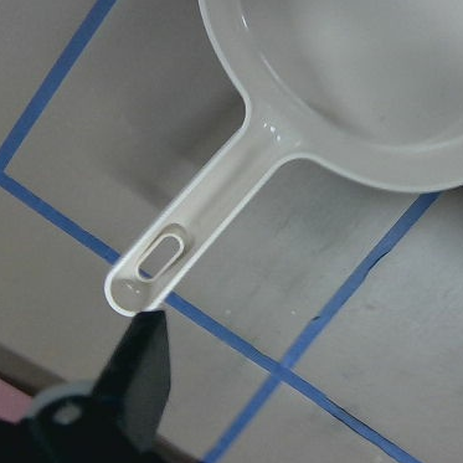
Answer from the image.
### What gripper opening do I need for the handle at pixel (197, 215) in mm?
29

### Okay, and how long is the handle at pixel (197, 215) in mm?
129

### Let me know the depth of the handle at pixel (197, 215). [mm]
313

